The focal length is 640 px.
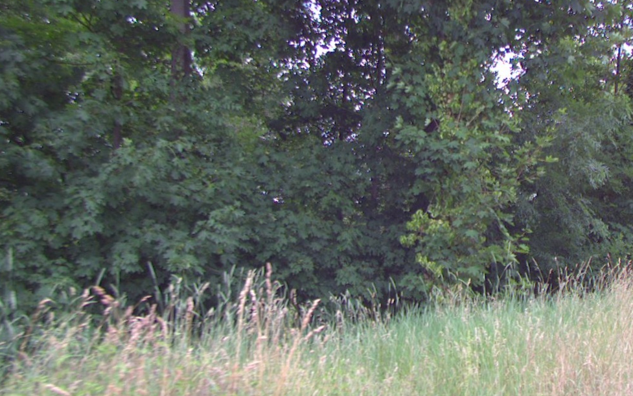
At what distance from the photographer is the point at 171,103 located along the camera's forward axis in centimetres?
912

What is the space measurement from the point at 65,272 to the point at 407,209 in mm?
5719

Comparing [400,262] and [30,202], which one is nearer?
[30,202]

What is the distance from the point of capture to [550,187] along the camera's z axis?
11665 mm

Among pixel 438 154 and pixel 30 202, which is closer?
pixel 438 154

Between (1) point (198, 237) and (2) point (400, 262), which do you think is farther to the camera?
(2) point (400, 262)

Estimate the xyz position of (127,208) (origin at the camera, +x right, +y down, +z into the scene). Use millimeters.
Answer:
(-2491, 142, 9091)

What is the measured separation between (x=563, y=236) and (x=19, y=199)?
30.3 ft

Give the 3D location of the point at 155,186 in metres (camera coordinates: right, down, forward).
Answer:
(-1.94, -0.12, 8.29)

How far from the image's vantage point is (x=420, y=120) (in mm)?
8233

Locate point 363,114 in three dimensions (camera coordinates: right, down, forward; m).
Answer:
(0.71, -1.18, 9.49)

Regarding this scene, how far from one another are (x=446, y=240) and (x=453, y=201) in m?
0.49

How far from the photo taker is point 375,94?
10.1 metres

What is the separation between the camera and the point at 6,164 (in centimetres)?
869

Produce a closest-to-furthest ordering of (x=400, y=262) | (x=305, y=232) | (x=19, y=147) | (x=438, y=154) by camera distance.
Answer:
(x=438, y=154)
(x=19, y=147)
(x=305, y=232)
(x=400, y=262)

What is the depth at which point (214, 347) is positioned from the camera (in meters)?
12.1

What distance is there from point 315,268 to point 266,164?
1.87 meters

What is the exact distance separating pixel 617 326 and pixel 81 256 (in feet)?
19.3

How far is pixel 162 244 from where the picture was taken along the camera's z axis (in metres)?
7.89

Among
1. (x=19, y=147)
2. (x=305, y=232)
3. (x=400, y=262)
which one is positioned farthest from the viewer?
(x=400, y=262)

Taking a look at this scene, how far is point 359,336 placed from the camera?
36.0 ft

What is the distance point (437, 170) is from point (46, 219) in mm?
4840

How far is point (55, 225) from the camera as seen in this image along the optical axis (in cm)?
819
